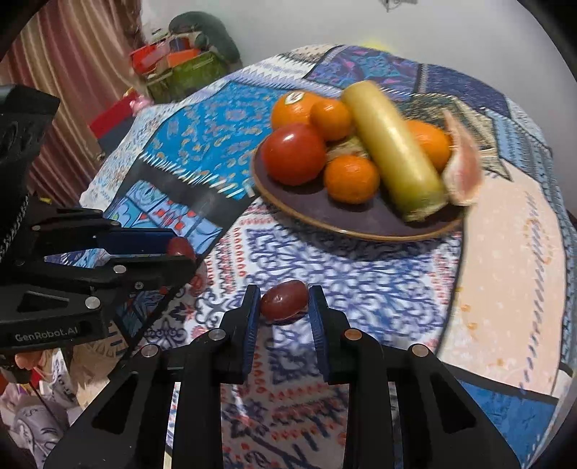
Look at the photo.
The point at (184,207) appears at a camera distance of 19.3 centimeters.
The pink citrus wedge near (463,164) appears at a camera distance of 10.5 centimeters.
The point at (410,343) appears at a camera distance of 10.3 centimeters.
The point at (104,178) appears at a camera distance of 27.5 centimeters.
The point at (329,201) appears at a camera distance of 15.9 centimeters.
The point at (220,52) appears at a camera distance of 102.2 centimeters.
